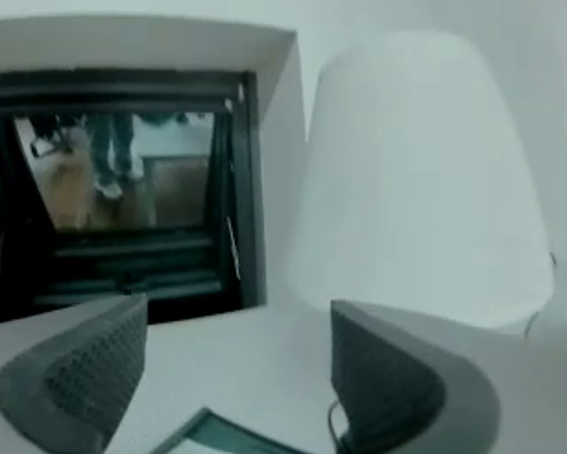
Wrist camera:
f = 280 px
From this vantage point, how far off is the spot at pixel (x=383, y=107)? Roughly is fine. 0.15 meters
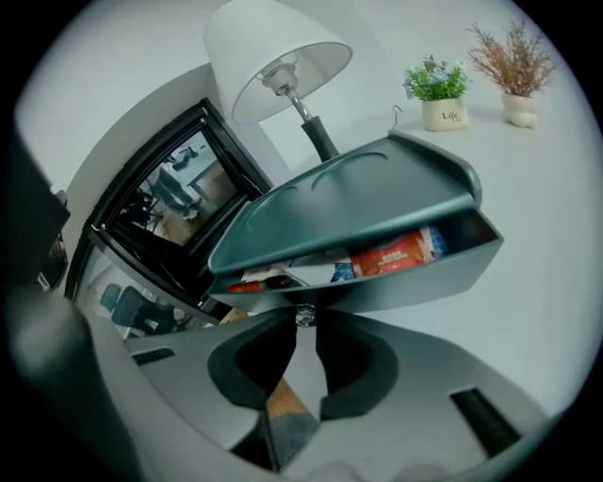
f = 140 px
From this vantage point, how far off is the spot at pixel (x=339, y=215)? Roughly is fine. 0.10 meters
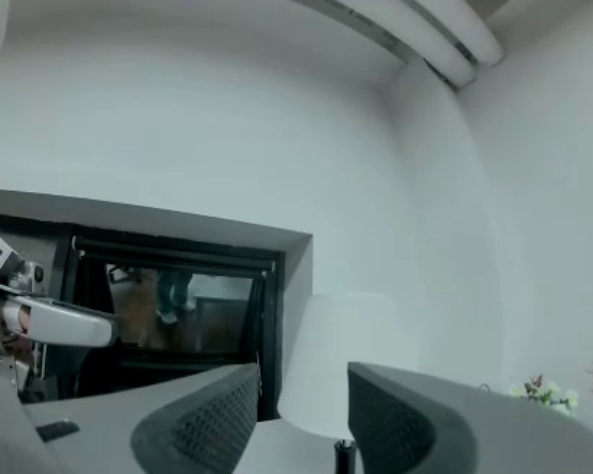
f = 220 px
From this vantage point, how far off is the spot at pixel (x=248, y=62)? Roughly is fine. 0.93 meters
